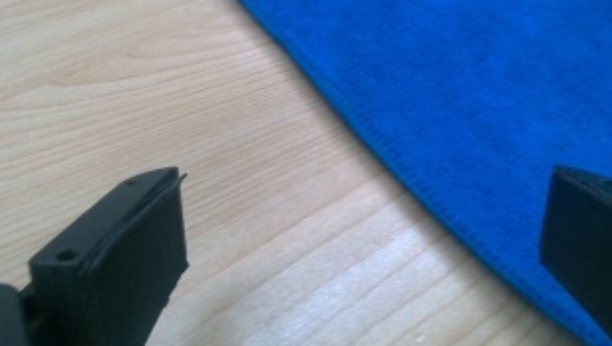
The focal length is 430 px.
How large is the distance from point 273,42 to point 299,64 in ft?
0.066

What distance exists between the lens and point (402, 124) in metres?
0.159

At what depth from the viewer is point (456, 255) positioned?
135 millimetres

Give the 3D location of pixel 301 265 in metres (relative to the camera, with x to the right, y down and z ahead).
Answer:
(-0.001, 0.028, 0.132)

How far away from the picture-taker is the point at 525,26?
0.627 ft

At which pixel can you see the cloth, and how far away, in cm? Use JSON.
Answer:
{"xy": [511, 52], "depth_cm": 18.2}

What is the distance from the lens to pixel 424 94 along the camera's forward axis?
0.551 feet

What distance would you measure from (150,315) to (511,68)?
0.542 feet

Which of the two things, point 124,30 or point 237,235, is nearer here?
point 237,235

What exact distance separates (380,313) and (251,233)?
0.151ft

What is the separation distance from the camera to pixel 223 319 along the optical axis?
12.3cm

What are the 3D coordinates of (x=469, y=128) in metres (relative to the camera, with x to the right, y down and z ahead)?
(0.062, -0.017, 0.160)

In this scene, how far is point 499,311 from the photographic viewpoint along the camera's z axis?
12.6 centimetres

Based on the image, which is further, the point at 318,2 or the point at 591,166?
the point at 318,2

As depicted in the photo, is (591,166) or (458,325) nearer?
(458,325)

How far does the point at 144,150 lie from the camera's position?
153 millimetres

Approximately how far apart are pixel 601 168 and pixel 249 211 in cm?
12.6

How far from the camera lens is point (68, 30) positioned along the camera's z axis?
185 millimetres
